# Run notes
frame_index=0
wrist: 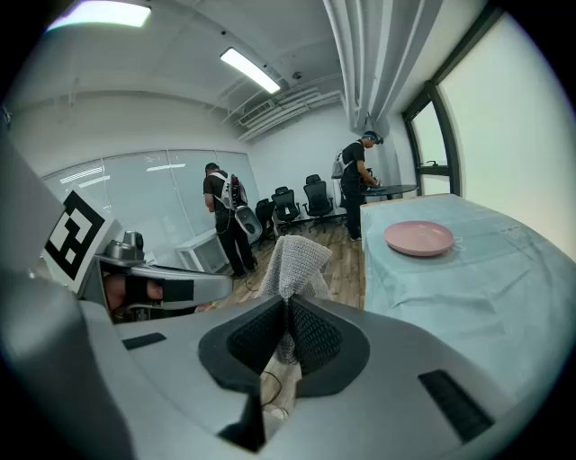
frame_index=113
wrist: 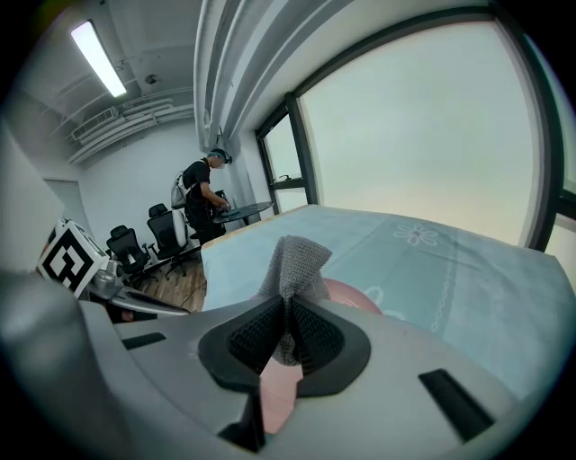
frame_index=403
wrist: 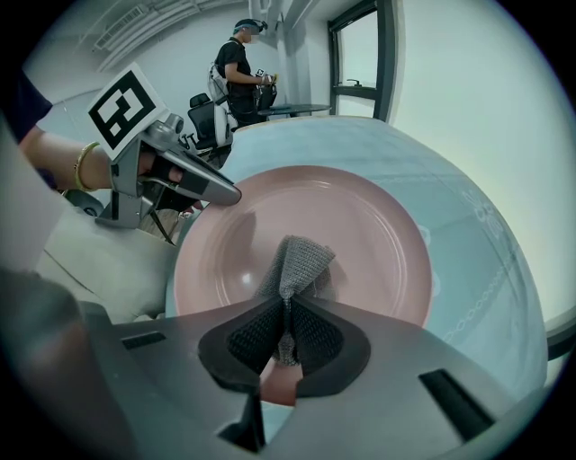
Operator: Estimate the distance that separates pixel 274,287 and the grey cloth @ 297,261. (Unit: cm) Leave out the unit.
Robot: 3
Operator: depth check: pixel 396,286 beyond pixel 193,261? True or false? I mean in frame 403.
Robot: False
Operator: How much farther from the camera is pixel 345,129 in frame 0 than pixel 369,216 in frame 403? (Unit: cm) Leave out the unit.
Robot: 248
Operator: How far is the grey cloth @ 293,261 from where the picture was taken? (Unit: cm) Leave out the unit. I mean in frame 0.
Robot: 11
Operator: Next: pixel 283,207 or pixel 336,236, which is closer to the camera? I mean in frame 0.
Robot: pixel 336,236
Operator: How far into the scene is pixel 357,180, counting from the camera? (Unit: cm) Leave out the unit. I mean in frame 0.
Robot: 171
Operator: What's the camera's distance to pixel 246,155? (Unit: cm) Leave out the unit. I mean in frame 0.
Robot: 360
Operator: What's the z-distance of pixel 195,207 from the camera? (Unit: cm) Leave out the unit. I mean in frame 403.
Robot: 18
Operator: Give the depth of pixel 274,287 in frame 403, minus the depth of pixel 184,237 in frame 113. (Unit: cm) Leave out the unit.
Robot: -124
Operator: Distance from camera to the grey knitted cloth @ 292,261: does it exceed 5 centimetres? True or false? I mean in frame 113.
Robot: True
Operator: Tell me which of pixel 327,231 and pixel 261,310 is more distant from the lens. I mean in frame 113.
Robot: pixel 327,231
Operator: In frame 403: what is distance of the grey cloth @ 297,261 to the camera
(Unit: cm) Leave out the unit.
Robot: 11
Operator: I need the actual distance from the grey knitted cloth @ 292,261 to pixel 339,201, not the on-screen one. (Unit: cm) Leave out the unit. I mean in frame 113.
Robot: 117
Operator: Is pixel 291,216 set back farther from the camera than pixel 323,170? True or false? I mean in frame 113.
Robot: False
